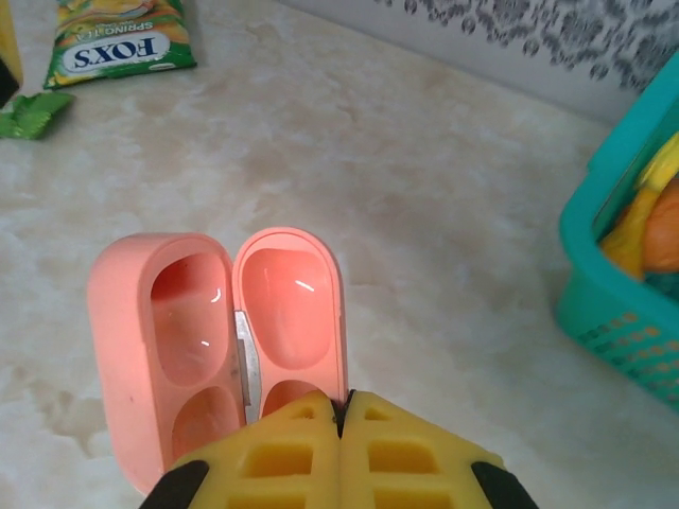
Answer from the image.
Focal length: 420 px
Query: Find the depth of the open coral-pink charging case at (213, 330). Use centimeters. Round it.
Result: 8 cm
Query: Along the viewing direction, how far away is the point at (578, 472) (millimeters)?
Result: 231 mm
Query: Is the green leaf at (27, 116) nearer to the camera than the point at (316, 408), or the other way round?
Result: the point at (316, 408)
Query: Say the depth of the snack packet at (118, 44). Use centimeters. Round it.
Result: 39 cm
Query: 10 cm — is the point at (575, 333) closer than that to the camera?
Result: no
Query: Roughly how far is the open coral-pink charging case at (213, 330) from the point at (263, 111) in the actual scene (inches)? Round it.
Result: 13 in
